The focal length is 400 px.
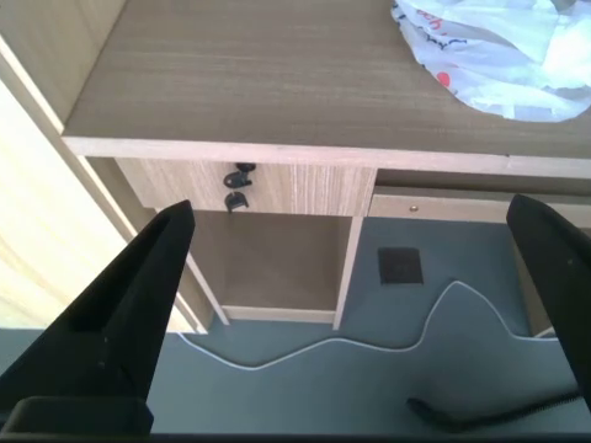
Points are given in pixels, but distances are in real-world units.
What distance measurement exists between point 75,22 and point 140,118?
0.123m

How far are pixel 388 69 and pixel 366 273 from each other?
0.715 metres

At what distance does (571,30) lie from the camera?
0.351 m

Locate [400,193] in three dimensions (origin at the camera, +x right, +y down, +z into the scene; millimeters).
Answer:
(128, -33, 487)

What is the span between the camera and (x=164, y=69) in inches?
18.10

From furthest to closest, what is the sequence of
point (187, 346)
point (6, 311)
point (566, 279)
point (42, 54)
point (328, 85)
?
point (187, 346) > point (6, 311) > point (328, 85) > point (42, 54) > point (566, 279)

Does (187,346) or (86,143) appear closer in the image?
(86,143)

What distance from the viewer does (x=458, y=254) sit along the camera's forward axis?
44.00 inches

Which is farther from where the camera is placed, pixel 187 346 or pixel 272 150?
pixel 187 346

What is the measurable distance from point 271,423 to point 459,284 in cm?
59.6

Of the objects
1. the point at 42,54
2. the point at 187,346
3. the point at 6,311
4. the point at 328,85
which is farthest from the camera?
the point at 187,346

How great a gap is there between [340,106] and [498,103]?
0.531ft

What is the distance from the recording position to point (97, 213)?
51.0cm

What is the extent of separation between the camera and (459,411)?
0.909m

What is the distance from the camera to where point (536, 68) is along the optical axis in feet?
1.226

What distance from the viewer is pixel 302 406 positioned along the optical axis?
3.035 feet

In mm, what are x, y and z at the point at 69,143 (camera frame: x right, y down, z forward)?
(-224, -78, 414)

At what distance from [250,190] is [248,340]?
0.629m

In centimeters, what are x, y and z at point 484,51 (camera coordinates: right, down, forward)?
(19.0, -17.1, 40.0)

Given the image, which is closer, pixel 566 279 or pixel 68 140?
pixel 566 279

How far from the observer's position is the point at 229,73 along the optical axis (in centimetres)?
45.6

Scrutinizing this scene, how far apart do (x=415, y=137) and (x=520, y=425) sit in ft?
2.736

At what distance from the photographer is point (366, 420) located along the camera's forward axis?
906 millimetres
